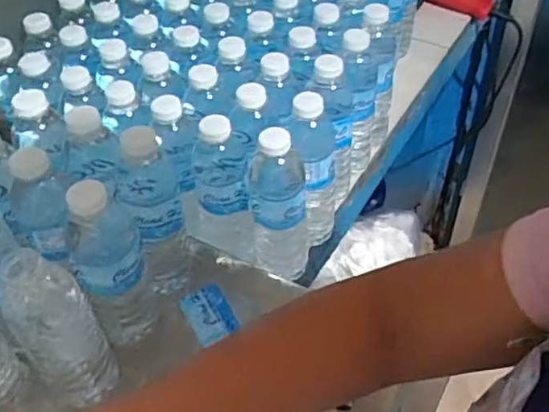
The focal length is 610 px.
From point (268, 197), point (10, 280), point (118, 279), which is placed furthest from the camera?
point (268, 197)

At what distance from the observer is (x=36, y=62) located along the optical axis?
27.19 inches

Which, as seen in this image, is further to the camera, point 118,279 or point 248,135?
point 248,135

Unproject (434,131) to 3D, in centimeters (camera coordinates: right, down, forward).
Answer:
(40.1, -18.6, 152.3)

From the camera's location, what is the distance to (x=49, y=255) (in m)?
0.56

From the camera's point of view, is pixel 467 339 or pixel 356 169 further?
pixel 356 169

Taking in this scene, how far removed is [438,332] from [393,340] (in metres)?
0.03

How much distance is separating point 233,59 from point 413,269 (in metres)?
0.38

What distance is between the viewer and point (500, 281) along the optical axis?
0.36 metres

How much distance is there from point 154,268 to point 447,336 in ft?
1.22

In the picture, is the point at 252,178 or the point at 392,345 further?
the point at 252,178

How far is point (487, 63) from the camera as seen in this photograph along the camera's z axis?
130.0cm

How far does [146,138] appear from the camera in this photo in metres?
0.53

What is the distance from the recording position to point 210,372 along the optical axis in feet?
1.26

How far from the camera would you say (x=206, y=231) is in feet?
2.33

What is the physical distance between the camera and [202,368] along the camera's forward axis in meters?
0.38

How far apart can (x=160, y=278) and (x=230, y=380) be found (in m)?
0.29

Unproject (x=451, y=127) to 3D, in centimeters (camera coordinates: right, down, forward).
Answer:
(44.3, -19.6, 152.2)

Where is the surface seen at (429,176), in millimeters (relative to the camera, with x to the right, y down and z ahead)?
(412, -79, 1615)

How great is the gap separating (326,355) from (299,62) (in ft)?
1.44

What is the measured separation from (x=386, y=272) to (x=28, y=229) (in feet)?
1.06

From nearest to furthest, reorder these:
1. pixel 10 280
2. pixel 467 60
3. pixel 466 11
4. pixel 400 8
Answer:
1. pixel 10 280
2. pixel 400 8
3. pixel 466 11
4. pixel 467 60

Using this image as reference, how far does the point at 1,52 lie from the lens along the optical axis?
718mm
